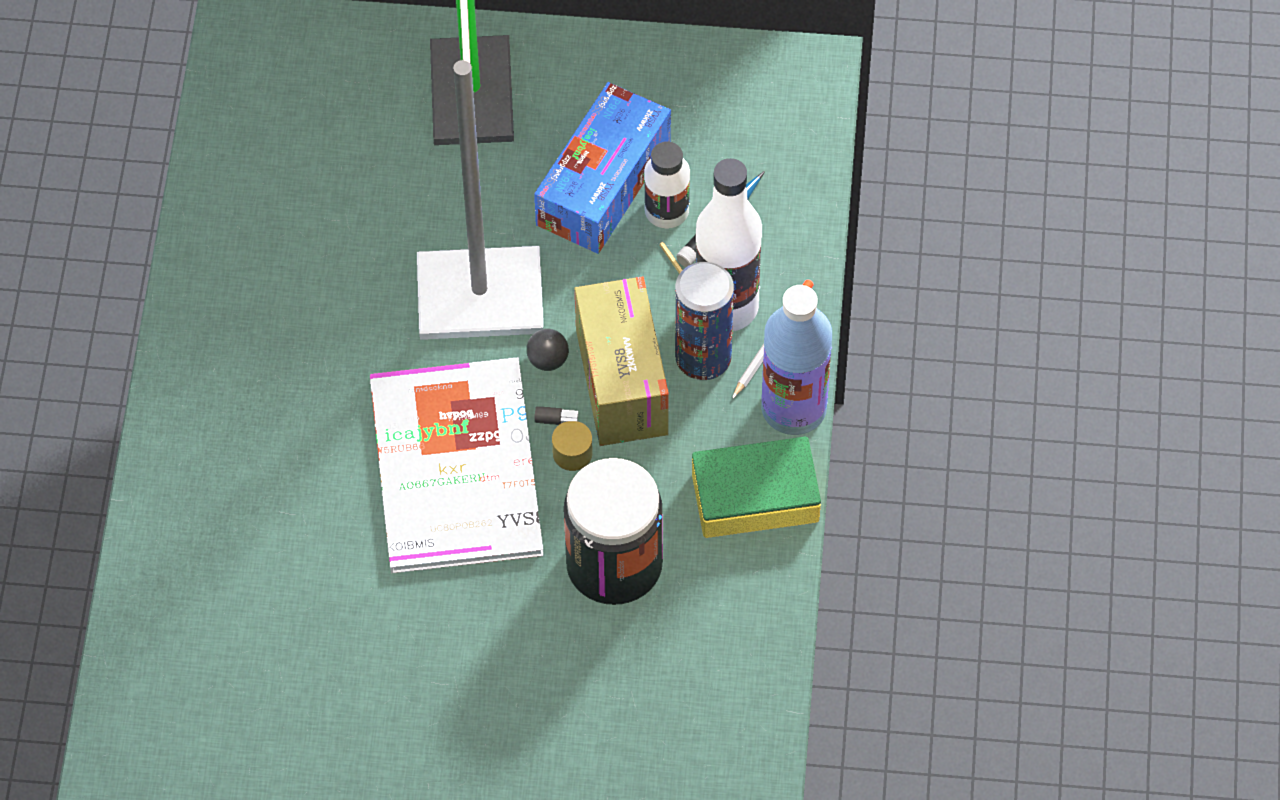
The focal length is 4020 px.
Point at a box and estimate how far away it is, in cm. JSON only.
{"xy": [621, 361], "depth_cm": 369.2}
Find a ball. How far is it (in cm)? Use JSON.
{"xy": [547, 349], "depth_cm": 374.7}
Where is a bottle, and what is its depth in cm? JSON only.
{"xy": [666, 186], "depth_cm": 379.5}
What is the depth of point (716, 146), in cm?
390.2
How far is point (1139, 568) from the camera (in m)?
4.720
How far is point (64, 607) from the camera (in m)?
4.703
